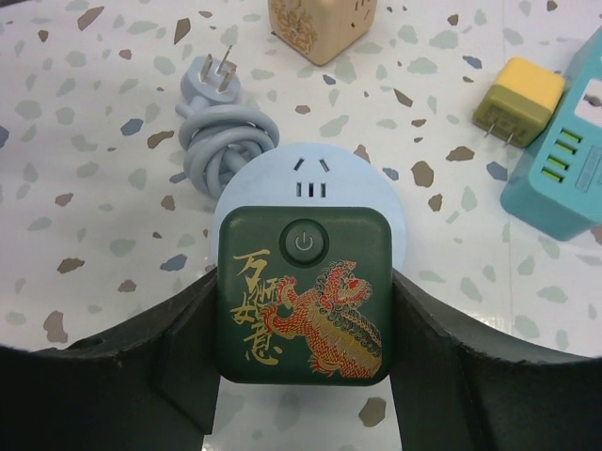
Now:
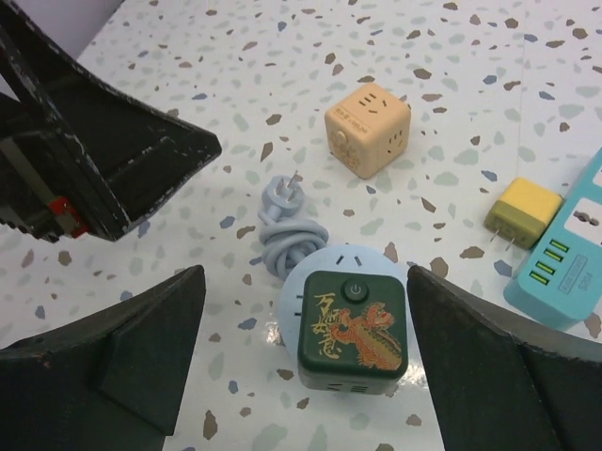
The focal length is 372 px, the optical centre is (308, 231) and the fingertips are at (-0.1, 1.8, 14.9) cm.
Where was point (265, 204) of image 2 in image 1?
[186, 95]
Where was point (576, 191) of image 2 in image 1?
[583, 71]
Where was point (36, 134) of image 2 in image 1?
out of view
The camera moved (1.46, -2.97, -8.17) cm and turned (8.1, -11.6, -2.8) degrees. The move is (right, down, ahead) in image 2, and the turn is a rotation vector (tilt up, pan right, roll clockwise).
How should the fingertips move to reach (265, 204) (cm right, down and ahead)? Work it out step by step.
In image 1: (186, 95)
Lens distortion: small
With the camera's turn undone = (186, 95) rotated by (-8.1, 11.6, 2.8) degrees = (273, 153)
Disparity in y = 153 - 204 = -51 px
Pixels from centre = 153 - 231 = -78 px
Depth = (focal length · move down - pixels from centre · move ahead) / disparity = (372 · (-2.97) - (-78) · (-8.17)) / (-51) = (-1104.84 - 637.26) / (-51) = -1742.1 / (-51) = 34.2 cm
Right of the camera = (x - centre x) · depth / focal length = (265 - 308) · 34.2 / 372 = -4.0 cm
Down from the camera = (y - centre y) · depth / focal length = (204 - 231) · 34.2 / 372 = -2.5 cm
Offset = (right, down, depth) - fingertips = (-4.0, -2.5, 34.2) - (-0.1, 1.8, 14.9) = (-3.9, -4.3, 19.3) cm
Between the fingers? no
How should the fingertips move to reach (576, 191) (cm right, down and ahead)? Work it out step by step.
In image 1: (583, 71)
Lens distortion: small
With the camera's turn undone = (583, 71) rotated by (-8.1, 11.6, 2.8) degrees = (710, 123)
Disparity in x = 710 - 576 = 134 px
Pixels from centre = 710 - 308 = 402 px
Depth = (focal length · move right - pixels from centre · move ahead) / disparity = (372 · 1.46 - 402 · (-8.17)) / 134 = (543.12 - (-3284.34)) / 134 = 3827.46 / 134 = 28.6 cm
Right of the camera ≈ 21.0 cm
Down from the camera ≈ -3.1 cm
Offset = (right, down, depth) - fingertips = (21.0, -3.1, 28.6) - (-0.1, 1.8, 14.9) = (21.1, -4.9, 13.7) cm
Between the fingers? no
